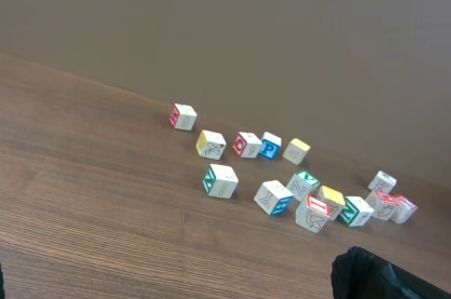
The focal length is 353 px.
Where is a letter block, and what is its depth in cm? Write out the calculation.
Pixel: (273, 198)
Edges: (260, 186), (287, 209)
Span in pixels = sqrt((287 - 260)^2 + (209 - 186)^2) = 35 px
Physical span: about 4.6 cm
Depth = focal length * physical span / span in pixels = 353 * 4.6 / 35 = 46.4 cm
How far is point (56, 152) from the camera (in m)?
0.41
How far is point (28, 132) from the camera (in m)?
0.42
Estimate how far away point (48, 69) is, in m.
0.59
